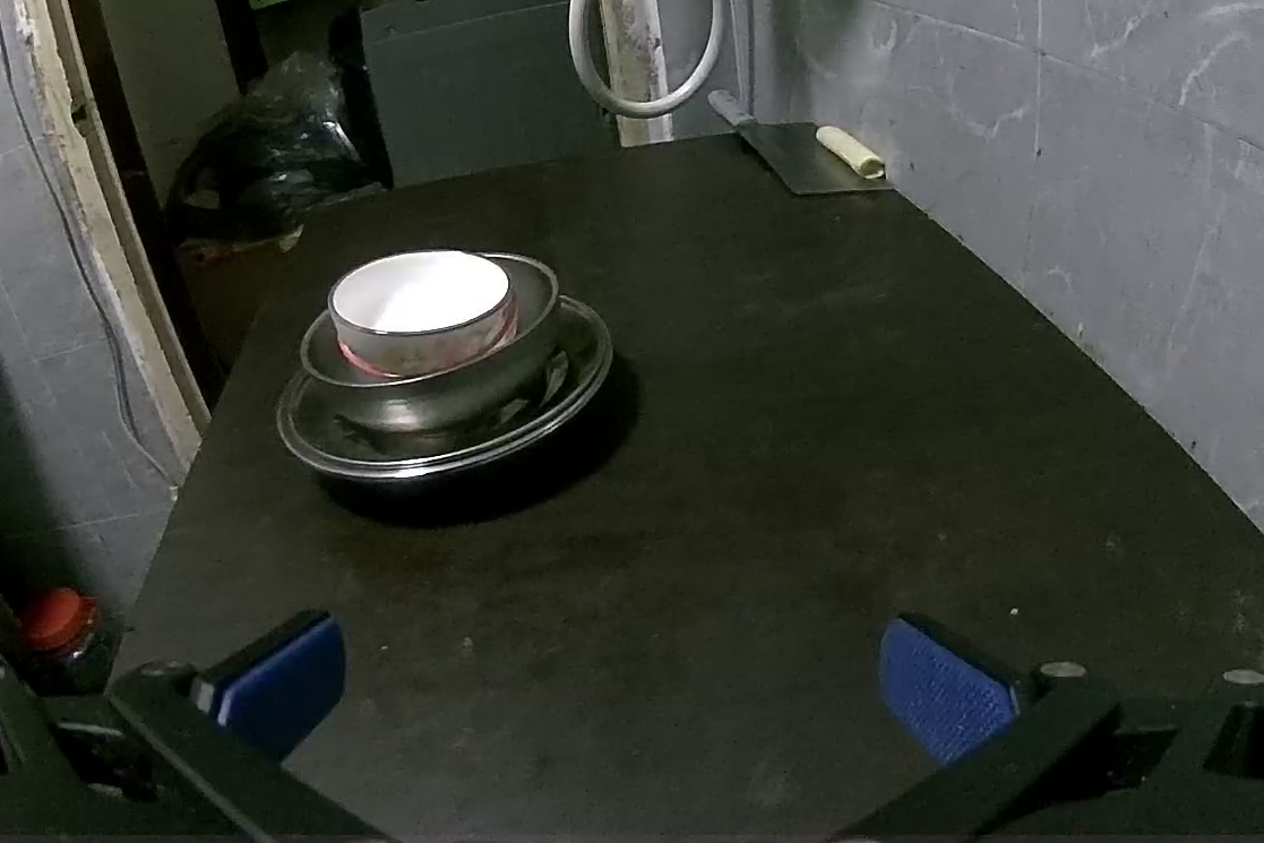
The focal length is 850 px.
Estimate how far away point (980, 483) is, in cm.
33.6
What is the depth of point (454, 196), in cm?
72.1
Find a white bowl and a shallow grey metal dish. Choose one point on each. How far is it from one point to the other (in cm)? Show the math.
White bowl: at (422, 312), depth ≈ 37.7 cm
Shallow grey metal dish: at (390, 404), depth ≈ 36.1 cm
Gap in the image plane ≈ 4.3 cm
Depth gap = 37.7 - 36.1 = 1.6 cm
Straight-line distance = sqrt(gap in the image plane^2 + depth gap^2) = sqrt(4.3^2 + 1.6^2) = 4.6 cm
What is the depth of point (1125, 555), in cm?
28.7
